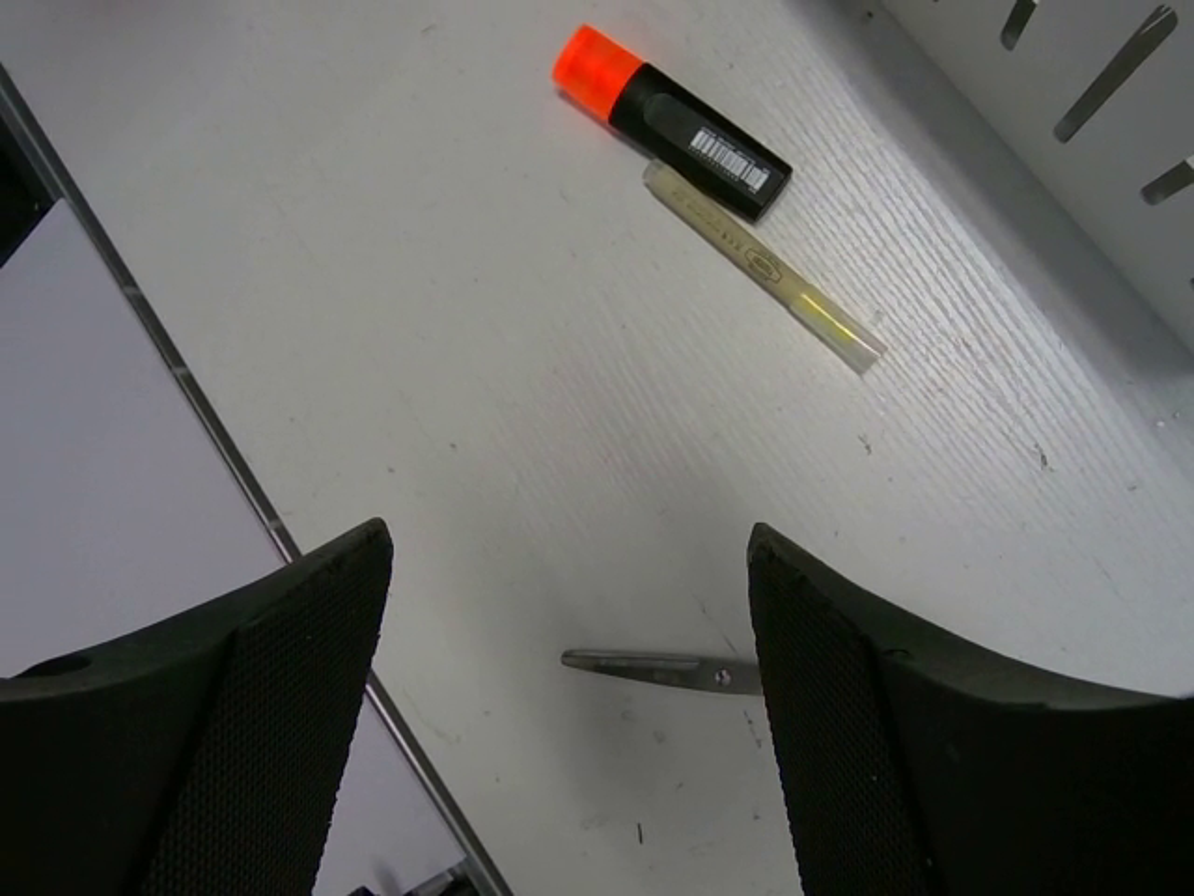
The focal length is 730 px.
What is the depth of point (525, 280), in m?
0.320
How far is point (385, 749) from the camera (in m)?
0.355
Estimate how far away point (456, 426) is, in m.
0.334
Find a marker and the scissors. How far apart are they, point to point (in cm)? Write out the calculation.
Marker: at (624, 92), depth ≈ 28.6 cm
Scissors: at (674, 671), depth ≈ 30.8 cm
Difference across the image ≈ 23.5 cm
Depth difference = 30.8 - 28.6 = 2.2 cm
Straight-line distance = √(difference across the image² + depth difference²) = √(23.5² + 2.2²) = 23.6 cm
